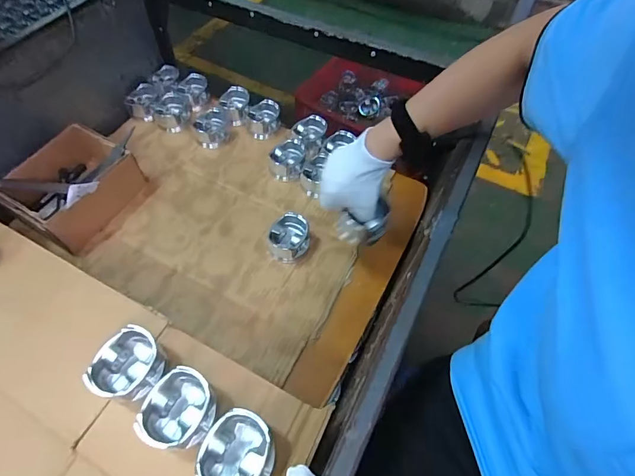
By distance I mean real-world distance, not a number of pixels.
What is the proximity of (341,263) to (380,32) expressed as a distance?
4.801 feet

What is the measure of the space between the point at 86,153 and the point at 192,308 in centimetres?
39.8

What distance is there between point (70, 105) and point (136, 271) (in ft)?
1.209

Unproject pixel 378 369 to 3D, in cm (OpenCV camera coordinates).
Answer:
(5.4, 11.9, 34.7)

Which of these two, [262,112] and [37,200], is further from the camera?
[262,112]

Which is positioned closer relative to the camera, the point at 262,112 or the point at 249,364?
the point at 249,364

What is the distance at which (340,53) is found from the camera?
2.173 ft

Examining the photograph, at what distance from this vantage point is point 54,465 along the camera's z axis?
457 millimetres

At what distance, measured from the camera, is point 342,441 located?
12.28 inches

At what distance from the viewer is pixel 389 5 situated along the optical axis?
181.6 centimetres

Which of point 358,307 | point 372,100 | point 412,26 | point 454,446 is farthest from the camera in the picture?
point 412,26

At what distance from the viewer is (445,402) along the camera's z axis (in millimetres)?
429

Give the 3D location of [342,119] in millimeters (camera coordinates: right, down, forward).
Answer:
(84, -420, 1352)

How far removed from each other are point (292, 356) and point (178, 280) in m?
0.231

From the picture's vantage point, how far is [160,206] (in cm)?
69.3

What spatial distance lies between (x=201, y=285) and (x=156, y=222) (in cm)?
15.5

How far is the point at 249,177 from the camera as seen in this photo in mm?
756

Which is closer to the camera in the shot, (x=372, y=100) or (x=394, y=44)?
(x=372, y=100)

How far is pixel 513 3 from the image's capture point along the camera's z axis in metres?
1.904

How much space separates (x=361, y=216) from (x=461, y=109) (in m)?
0.190

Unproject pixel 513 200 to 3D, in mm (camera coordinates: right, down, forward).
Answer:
(599, -115, 1214)

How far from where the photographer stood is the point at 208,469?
37.4 cm

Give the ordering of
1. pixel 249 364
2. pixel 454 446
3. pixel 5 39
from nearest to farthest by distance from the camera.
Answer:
pixel 454 446
pixel 249 364
pixel 5 39
